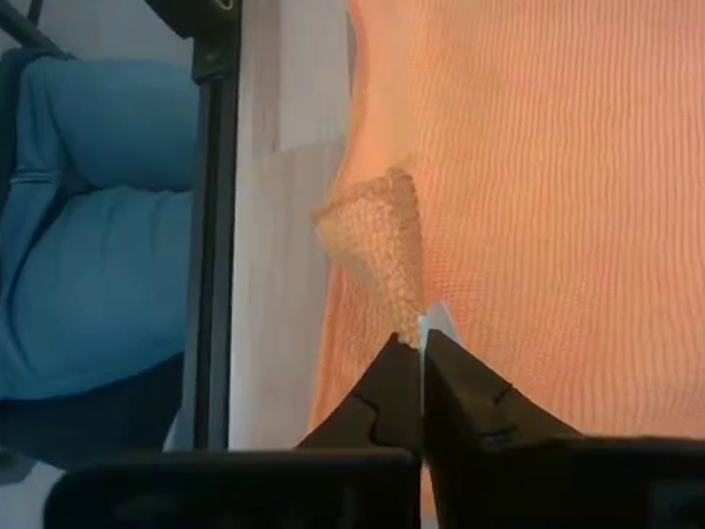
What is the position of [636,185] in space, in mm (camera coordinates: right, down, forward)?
(91, -25, 150)

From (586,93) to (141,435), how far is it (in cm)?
55.1

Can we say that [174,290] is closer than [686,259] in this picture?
No

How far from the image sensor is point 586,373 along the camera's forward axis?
0.456ft

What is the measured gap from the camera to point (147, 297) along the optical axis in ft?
1.603

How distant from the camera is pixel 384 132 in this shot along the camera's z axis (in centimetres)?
17.9

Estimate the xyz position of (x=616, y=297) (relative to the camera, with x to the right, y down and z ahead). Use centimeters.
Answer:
(8.0, 1.0, 14.3)

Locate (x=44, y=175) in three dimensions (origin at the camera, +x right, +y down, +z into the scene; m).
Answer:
(-0.324, -0.094, 0.506)

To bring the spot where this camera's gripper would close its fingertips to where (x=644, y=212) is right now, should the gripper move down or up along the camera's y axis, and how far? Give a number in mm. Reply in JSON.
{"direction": "up", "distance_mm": 36}

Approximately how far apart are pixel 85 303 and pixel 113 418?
14.4 cm

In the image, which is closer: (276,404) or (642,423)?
(642,423)

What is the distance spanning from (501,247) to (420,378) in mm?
84

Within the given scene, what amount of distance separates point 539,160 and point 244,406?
138 millimetres

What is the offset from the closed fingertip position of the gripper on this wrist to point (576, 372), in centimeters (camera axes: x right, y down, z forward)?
(5.4, 1.3, 3.1)

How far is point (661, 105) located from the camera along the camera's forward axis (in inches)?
6.06

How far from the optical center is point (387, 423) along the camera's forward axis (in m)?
0.064

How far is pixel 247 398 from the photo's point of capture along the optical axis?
0.588 ft

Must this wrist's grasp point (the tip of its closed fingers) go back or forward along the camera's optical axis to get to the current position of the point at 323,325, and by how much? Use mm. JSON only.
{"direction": "forward", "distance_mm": 66}

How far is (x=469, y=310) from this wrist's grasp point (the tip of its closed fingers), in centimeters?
5.0

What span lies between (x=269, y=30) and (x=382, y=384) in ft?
0.675

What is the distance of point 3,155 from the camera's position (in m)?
0.492

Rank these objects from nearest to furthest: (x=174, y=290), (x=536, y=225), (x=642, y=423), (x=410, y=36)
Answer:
1. (x=642, y=423)
2. (x=536, y=225)
3. (x=410, y=36)
4. (x=174, y=290)

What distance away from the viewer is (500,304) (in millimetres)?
151

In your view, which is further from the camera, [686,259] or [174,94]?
[174,94]

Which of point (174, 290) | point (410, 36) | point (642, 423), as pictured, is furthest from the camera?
point (174, 290)

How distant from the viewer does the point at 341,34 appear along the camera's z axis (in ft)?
0.694

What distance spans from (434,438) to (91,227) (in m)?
0.512
